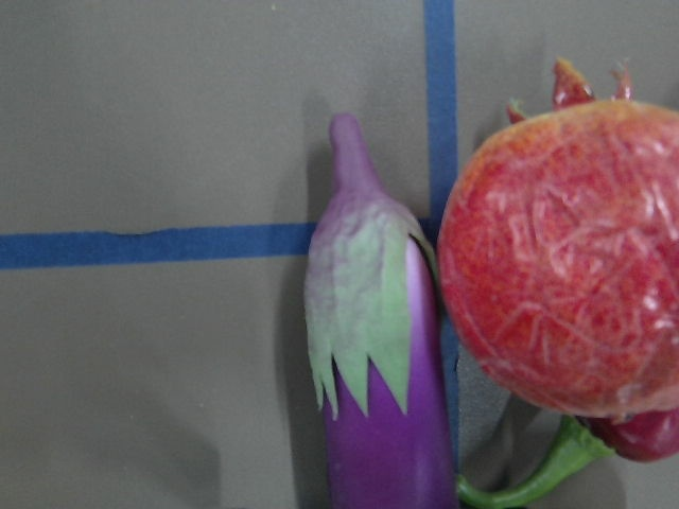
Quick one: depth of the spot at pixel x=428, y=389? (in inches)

Roughly 5.0 in.

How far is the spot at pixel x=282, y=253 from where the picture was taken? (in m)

It's roughly 0.153 m from the lens.

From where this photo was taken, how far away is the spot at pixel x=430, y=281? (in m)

The camera is 0.131 m from the spot at pixel x=430, y=281.

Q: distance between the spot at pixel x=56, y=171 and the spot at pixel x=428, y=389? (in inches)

4.7 in

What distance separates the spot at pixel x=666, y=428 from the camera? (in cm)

Estimated at 14.1 cm.

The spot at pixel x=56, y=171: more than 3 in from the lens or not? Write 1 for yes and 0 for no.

1

